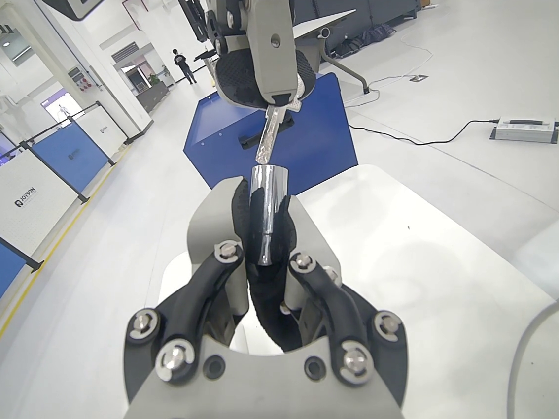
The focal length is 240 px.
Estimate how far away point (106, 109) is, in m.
5.211
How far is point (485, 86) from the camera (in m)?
1.669
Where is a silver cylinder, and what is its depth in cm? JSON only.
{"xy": [268, 180], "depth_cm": 12.6}
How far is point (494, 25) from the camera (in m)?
2.354
